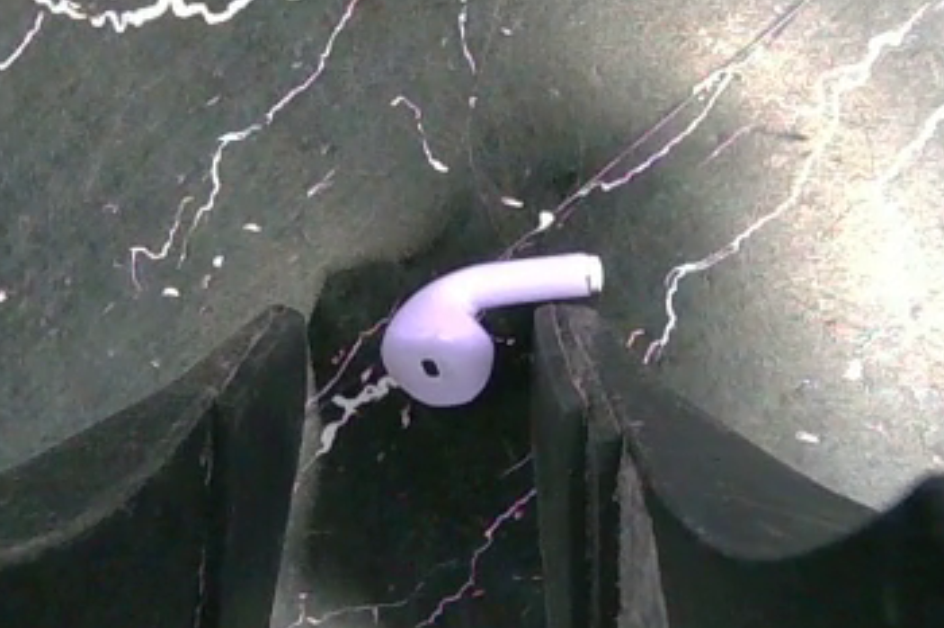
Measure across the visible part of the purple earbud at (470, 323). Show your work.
Actual size: about 3.0 cm
Opposite edges: (396, 386), (552, 254)
Apparent size = sqrt((552 - 396)^2 + (386 - 254)^2) = 204 px
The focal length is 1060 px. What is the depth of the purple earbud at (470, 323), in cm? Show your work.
Distance = focal length * actual size / apparent size = 1060 * 3.0 / 204 = 15.6 cm
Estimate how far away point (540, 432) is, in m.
0.140
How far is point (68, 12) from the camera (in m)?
0.166
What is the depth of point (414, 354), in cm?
15.2
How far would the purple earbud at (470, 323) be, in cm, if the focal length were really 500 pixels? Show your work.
Distance = focal length * actual size / apparent size = 500 * 3.0 / 204 = 7.4 cm
